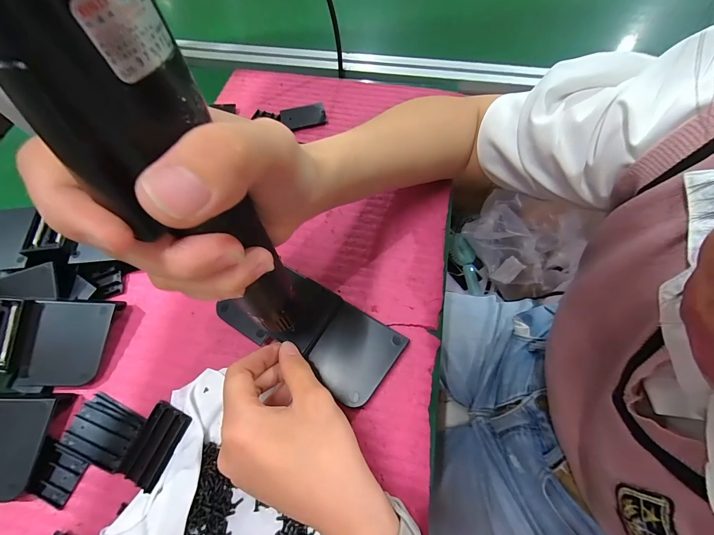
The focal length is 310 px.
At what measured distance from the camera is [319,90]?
416 millimetres

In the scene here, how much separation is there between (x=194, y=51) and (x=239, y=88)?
0.135 m

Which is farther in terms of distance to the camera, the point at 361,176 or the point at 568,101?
the point at 568,101

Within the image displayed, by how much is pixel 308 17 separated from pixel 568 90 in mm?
1320

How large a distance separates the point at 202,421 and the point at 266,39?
153.9cm

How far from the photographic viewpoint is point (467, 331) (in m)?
0.475

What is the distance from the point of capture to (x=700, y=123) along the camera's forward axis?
17.5 cm

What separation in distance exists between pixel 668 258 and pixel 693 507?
0.140 metres

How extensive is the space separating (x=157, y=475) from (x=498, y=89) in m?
0.561

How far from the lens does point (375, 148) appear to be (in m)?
0.202

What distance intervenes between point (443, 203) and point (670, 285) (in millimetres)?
200

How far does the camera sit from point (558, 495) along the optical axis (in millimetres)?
339

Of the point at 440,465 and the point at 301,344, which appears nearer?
the point at 301,344

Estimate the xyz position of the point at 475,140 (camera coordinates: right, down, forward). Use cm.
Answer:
(11.1, -11.8, 29.0)

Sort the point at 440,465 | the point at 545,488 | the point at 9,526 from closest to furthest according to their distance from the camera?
the point at 9,526 < the point at 545,488 < the point at 440,465

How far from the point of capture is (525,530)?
0.376 metres

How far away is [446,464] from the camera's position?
455 mm

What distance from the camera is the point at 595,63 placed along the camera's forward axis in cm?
22.6

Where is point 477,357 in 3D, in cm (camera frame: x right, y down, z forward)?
(18.3, 13.7, 47.1)

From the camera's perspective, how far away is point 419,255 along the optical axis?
308 mm

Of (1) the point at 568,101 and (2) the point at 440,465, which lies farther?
(2) the point at 440,465

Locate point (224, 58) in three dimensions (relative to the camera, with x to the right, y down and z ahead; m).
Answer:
(-0.202, -0.319, 0.469)

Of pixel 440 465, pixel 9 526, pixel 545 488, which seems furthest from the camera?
pixel 440 465
